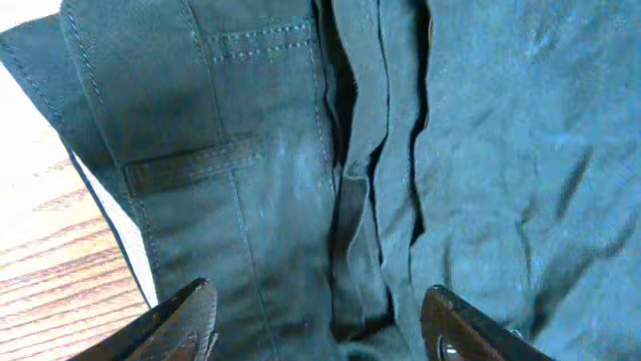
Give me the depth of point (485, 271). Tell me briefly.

From the viewpoint of this photo, point (485, 271) is 21.1 cm away.

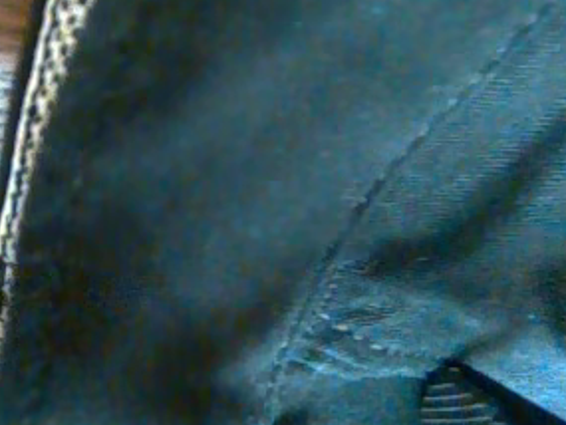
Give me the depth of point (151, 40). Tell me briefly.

From the viewpoint of this photo, point (151, 40) is 6.4 cm away.

